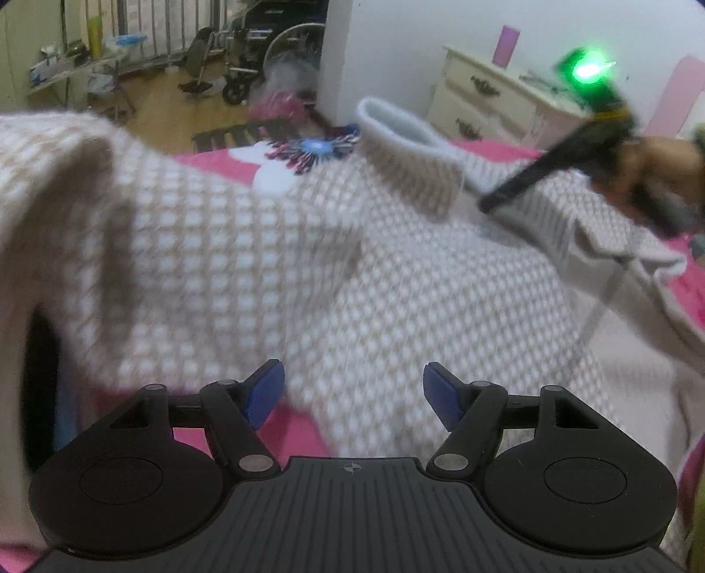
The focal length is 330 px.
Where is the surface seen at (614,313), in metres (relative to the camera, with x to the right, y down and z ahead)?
(0.280, 0.015, 0.275)

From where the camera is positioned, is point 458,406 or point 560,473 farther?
point 458,406

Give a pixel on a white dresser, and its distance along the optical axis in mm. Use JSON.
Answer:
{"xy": [498, 105], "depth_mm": 835}

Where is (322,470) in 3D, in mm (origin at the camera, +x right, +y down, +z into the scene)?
(-6, 35, 62)

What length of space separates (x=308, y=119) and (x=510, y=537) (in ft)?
5.075

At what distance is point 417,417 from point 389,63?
4.243ft

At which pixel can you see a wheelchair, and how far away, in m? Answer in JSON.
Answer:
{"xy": [273, 39], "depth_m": 1.134}

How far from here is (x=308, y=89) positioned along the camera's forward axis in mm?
1260

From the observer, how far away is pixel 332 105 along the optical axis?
117.3cm

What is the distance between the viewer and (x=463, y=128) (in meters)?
1.006

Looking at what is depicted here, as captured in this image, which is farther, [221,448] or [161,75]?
[161,75]

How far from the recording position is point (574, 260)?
1.006 feet

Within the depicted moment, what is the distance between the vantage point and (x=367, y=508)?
0.170ft

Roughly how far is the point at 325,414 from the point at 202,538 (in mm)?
141

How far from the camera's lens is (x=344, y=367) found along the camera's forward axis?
19.3 centimetres

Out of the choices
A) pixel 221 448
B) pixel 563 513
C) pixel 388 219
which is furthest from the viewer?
pixel 388 219

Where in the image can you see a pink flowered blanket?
(290, 427)

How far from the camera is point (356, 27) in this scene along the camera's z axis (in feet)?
2.937

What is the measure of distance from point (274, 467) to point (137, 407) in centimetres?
4.8

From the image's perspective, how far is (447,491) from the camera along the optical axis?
0.055 m
